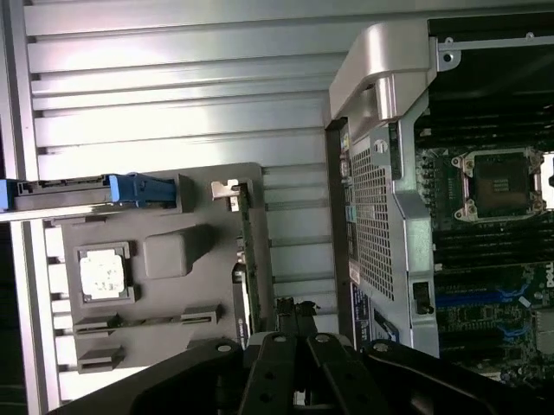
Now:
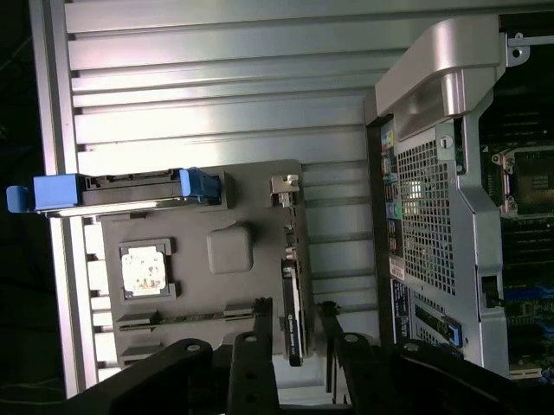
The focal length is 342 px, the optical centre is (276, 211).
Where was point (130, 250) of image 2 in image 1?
[88, 253]
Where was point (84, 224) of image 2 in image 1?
[45, 227]
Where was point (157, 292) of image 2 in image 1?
[116, 295]
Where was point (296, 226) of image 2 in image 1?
[249, 230]
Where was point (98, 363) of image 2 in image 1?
[59, 366]
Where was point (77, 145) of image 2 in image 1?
[37, 148]
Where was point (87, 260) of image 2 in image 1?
[48, 263]
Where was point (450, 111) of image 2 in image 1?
[383, 116]
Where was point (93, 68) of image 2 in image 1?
[56, 71]
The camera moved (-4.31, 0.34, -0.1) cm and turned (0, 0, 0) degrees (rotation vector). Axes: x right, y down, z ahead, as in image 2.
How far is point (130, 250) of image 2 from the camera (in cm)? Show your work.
Same point in image 1: (88, 253)
Lens distortion: small
Corrected for the turn = (88, 253) rotated by (0, 0, 0) degrees = (88, 253)
Parallax in x = 88 - 130 = -42 px
Pixels from centre = 88 - 276 = -188 px
Depth = (focal length · move right - pixels from centre · move ahead) / parallax = (342 · (-4.31) - (-188) · (-0.1)) / (-42) = (-1474.02 - 18.8) / (-42) = -1492.82 / (-42) = 35.5 cm
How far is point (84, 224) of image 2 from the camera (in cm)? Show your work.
Same point in image 1: (45, 227)
Lens distortion: small
Corrected for the turn = (45, 227) rotated by (0, 0, 0) degrees = (45, 227)
Parallax in x = 45 - 84 = -39 px
Pixels from centre = 45 - 276 = -231 px
Depth = (focal length · move right - pixels from centre · move ahead) / parallax = (342 · (-4.31) - (-231) · (-0.1)) / (-39) = (-1474.02 - 23.1) / (-39) = -1497.12 / (-39) = 38.4 cm
